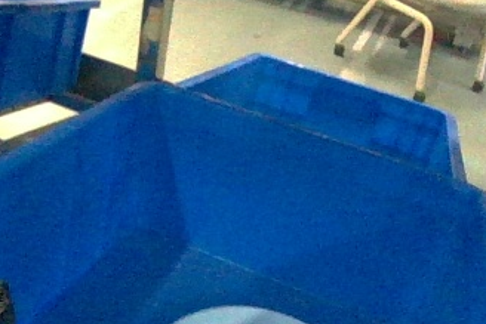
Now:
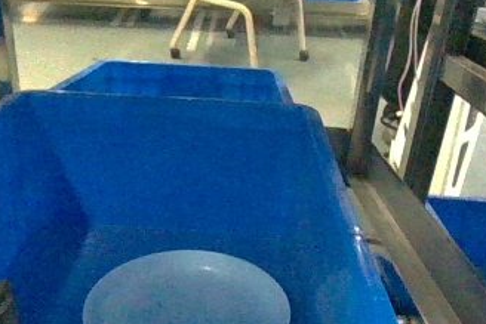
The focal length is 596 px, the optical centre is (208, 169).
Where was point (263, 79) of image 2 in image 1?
[431, 120]
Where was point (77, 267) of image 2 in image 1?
[158, 294]
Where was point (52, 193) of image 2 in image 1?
[157, 199]
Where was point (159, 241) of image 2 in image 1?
[257, 290]
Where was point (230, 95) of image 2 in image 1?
[387, 127]
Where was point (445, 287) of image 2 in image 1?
out of view
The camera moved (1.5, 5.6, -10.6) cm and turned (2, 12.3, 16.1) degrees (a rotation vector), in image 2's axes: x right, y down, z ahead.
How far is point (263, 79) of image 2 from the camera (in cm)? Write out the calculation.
Match in image 1: (431, 120)
Lens distortion: small
Without the rotation = (431, 120) rotated by (-2, -12.3, -16.1) degrees = (277, 103)
Disparity in y = 103 - 79 = 24 px
Pixels from centre = 103 - 169 = -66 px
Depth = (focal length * move down - pixels from centre * move ahead) / disparity = (596 * 5.6 - (-66) * (-10.6)) / 24 = (3337.6 - 699.6) / 24 = 2638 / 24 = 109.9 cm
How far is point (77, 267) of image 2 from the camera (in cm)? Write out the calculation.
Match in image 1: (158, 294)
Lens distortion: small
Without the rotation = (158, 294) rotated by (-2, -12.3, -16.1) degrees = (68, 348)
Disparity in y = 348 - 267 = 81 px
Pixels from centre = 348 - 169 = 179 px
Depth = (focal length * move down - pixels from centre * move ahead) / disparity = (596 * 5.6 - 179 * (-10.6)) / 81 = (3337.6 - (-1897.4)) / 81 = 5235 / 81 = 64.6 cm
